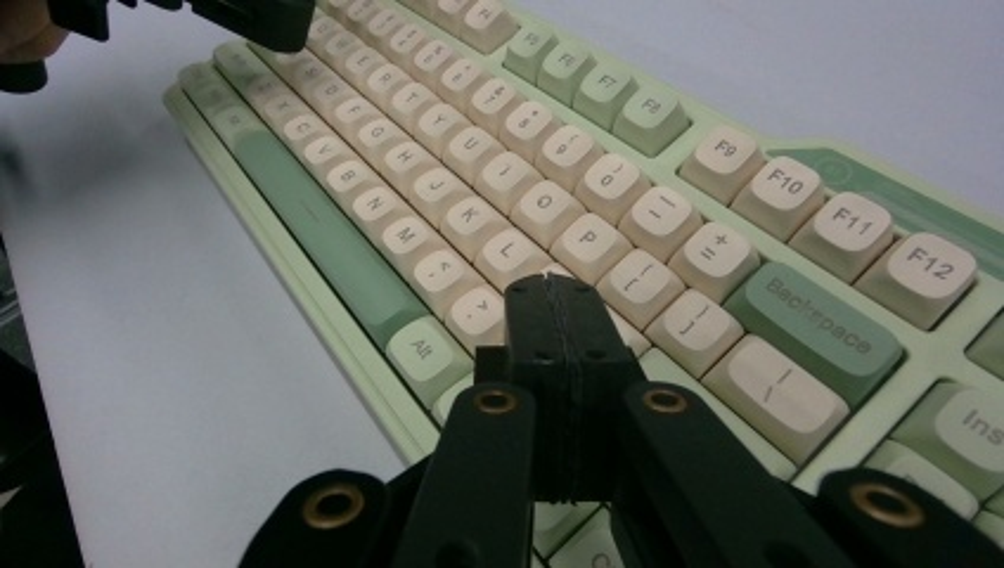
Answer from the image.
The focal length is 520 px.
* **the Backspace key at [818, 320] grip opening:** 1.7 cm
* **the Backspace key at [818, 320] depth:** 12.0 cm
